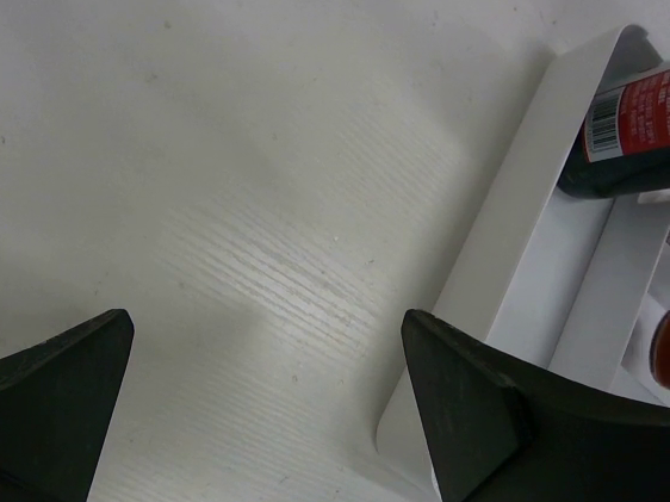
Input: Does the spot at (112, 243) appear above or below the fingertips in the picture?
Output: above
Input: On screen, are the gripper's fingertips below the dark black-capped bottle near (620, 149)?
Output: yes
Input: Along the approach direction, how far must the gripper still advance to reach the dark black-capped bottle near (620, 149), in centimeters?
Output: about 11.5 centimeters
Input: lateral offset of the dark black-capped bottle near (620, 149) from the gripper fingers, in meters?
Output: right by 0.180 meters
